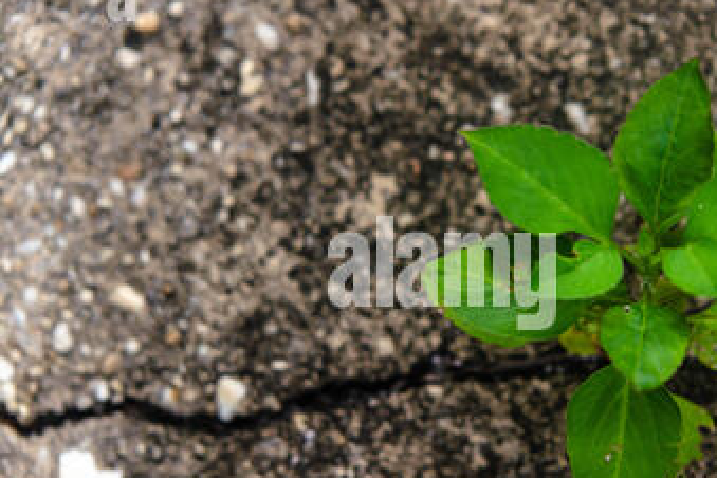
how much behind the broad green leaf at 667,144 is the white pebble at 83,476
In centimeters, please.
5.1 centimeters
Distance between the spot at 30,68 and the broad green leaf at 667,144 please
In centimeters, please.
16.6 centimeters
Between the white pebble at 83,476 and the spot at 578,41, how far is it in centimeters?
16.6 centimeters
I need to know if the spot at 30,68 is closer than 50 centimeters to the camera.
yes
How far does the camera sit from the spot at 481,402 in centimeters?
29.8 centimeters
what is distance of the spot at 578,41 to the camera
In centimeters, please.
30.1 centimeters
